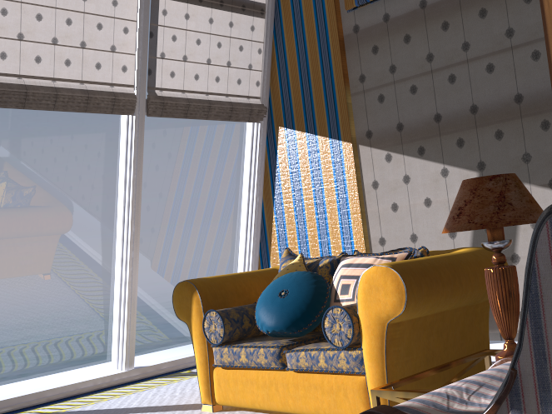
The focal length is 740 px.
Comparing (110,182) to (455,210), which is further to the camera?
(110,182)

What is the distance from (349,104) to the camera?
6.35m

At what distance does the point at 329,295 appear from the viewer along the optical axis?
13.6 feet

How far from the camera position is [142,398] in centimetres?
522

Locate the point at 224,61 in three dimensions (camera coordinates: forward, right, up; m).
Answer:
(6.53, -0.46, 1.29)

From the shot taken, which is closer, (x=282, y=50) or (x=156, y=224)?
(x=282, y=50)

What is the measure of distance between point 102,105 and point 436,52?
103 inches

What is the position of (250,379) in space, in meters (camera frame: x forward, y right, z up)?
(4.24, -0.15, -0.99)

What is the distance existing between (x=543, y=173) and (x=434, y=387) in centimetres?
357

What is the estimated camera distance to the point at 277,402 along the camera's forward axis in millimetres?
4088

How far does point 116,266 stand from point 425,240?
7422 mm

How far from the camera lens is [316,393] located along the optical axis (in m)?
3.87

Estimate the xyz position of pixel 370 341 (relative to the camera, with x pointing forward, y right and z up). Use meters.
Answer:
(3.58, 0.46, -0.65)

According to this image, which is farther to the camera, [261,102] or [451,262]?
[261,102]

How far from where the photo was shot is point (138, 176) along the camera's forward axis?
19.6 feet

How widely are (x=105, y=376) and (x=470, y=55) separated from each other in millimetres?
3807

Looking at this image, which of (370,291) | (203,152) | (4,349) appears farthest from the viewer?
(203,152)

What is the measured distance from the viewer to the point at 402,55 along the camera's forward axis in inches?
235

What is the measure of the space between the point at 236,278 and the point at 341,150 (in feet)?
6.60

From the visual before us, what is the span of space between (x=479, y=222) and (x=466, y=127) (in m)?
2.75

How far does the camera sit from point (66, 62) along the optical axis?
17.8 feet

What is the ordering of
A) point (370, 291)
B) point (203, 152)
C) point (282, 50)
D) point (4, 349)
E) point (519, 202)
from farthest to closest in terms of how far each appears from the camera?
point (203, 152) → point (4, 349) → point (282, 50) → point (370, 291) → point (519, 202)

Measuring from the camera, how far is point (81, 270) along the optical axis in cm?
2844
